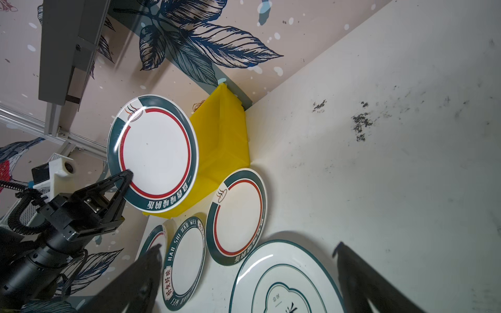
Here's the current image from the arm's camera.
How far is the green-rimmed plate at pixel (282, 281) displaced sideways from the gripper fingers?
Right by 4.9 cm.
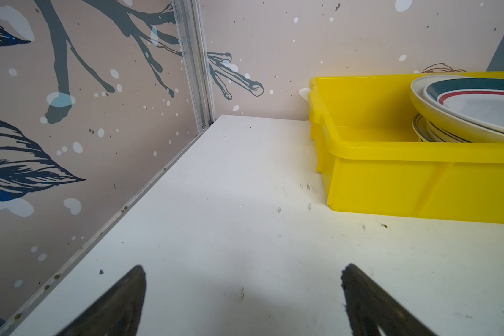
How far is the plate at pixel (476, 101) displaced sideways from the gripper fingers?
Right by 36.7 cm.
